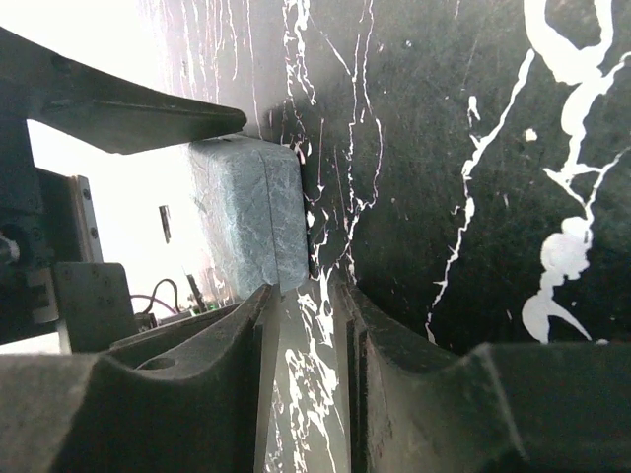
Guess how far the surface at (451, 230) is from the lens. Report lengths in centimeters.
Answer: That's 9.8 cm.
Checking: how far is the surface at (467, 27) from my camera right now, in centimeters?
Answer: Somewhere near 8.0 cm.
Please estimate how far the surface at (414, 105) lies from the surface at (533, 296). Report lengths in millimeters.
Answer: ~53 mm
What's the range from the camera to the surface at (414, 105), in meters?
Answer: Its depth is about 0.098 m.
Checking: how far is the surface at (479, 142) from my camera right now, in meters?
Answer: It's 0.084 m away.
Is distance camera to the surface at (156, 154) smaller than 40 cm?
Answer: Nope.
